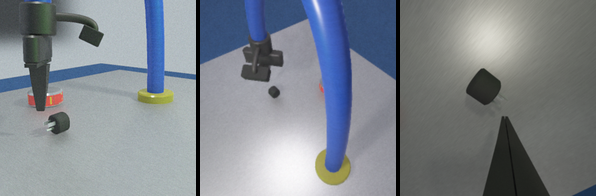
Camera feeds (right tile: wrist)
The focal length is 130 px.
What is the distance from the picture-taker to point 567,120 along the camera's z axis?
20.2 centimetres

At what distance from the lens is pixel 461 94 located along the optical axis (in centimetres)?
17.2

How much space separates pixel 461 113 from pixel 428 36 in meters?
0.102

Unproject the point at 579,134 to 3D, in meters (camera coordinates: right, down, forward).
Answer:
(0.130, 0.059, 0.217)

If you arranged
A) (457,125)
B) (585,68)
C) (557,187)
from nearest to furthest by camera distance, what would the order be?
(585,68) → (457,125) → (557,187)

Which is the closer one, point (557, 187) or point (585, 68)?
point (585, 68)

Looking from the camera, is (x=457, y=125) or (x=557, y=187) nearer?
(x=457, y=125)

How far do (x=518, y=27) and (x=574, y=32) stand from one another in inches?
2.44

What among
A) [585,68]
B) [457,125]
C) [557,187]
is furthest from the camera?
[557,187]

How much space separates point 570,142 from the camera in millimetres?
224

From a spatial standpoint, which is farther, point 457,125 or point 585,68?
point 457,125

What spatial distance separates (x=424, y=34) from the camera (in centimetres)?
13.7

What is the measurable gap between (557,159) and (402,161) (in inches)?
10.53

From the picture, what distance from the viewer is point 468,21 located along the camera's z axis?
134 millimetres

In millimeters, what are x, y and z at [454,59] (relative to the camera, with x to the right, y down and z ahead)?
(-50, -45, 151)

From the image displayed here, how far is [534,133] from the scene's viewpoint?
0.689ft

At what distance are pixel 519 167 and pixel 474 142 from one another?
151 mm

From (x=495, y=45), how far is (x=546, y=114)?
120mm

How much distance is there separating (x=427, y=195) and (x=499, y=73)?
29.6 centimetres

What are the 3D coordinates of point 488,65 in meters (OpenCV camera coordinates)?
(-0.011, -0.038, 0.157)

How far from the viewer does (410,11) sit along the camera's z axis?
0.127 m

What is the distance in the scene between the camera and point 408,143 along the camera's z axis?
20.5 cm

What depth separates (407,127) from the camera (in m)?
0.191
